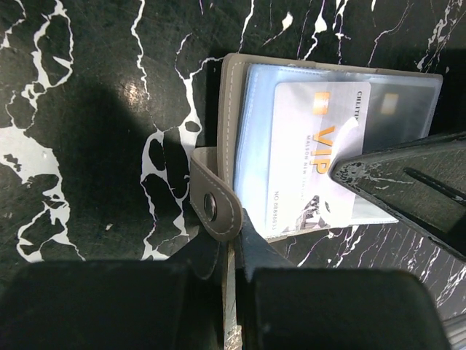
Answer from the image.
1. How far apart are the fingertips and the white credit card, in inches? Number only.
2.7
